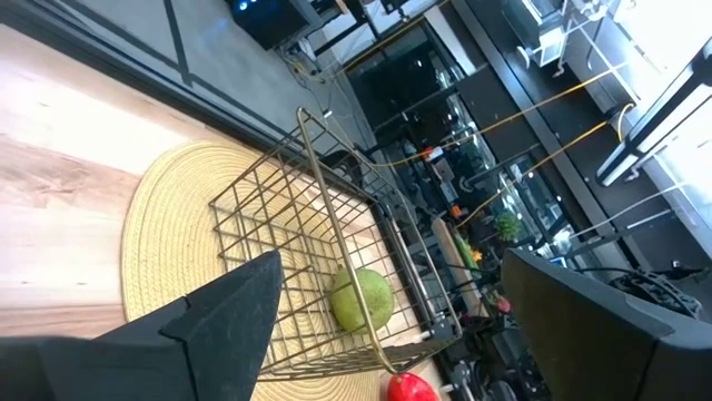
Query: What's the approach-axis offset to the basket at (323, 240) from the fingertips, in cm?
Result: 36.2cm.
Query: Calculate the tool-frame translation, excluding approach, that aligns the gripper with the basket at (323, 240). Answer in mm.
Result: 62mm left, 165mm down.
